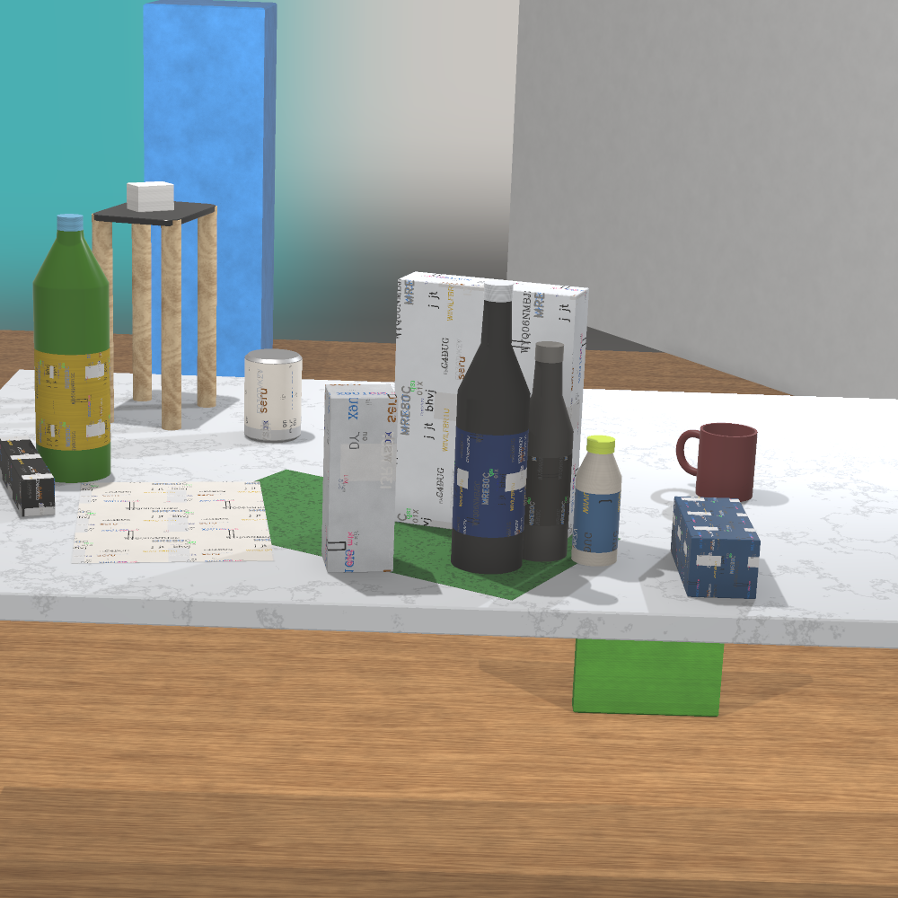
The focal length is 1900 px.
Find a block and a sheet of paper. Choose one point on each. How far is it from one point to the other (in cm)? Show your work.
Block: at (150, 197), depth ≈ 248.0 cm
Sheet of paper: at (171, 523), depth ≈ 211.1 cm
Offset in the image plane ≈ 41.9 cm
Depth offset = 248.0 - 211.1 = 36.9 cm
Total distance = √(offset in the image plane² + depth offset²) = √(41.9² + 36.9²) = 55.8 cm
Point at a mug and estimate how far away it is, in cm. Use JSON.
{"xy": [722, 460], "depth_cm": 225.9}
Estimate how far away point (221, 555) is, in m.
2.01
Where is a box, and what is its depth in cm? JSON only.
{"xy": [715, 548], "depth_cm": 192.4}
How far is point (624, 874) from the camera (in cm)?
293.9
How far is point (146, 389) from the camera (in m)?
2.64
